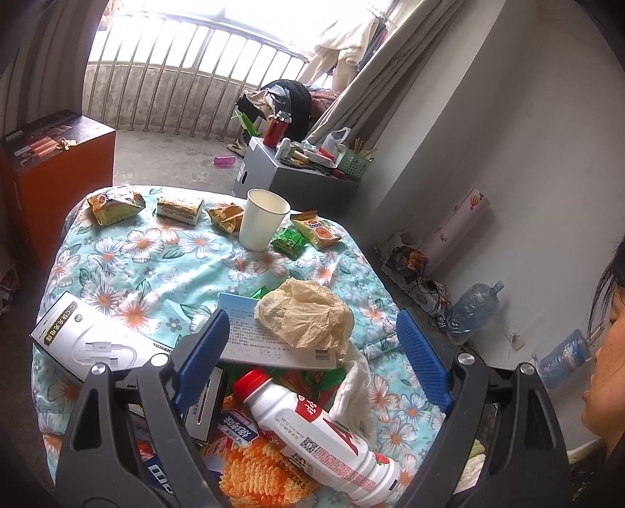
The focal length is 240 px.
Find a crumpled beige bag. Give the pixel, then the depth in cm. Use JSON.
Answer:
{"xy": [309, 316], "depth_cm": 24.4}

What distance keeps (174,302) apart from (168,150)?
1728 millimetres

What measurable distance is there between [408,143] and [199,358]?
143.2 centimetres

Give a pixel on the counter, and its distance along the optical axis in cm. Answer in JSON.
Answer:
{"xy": [164, 270], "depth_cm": 27.4}

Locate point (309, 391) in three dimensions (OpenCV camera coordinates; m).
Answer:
(-0.005, 0.169, 0.248)

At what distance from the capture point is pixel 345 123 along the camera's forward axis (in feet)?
4.253

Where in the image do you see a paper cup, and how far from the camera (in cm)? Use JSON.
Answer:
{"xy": [262, 219], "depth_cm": 35.3}

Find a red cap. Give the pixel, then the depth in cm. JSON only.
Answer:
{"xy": [252, 385], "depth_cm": 19.4}

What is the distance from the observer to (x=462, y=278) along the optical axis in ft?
4.958

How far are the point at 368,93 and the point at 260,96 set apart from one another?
2.379 feet

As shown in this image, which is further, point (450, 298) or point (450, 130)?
point (450, 298)

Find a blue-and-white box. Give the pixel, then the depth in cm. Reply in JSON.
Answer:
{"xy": [249, 336], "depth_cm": 22.3}

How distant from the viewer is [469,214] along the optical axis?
1.294 m

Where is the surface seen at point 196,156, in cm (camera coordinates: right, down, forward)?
(-89.3, -69.7, 157.1)

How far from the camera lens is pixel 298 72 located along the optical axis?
1.814 metres

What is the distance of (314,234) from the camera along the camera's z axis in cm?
49.0

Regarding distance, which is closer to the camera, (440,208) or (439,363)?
(439,363)

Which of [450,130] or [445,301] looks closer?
[450,130]

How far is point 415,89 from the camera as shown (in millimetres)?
1124

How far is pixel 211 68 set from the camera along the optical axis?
1.444 meters

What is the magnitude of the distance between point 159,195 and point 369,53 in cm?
188.1

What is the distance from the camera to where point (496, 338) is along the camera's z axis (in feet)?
4.166
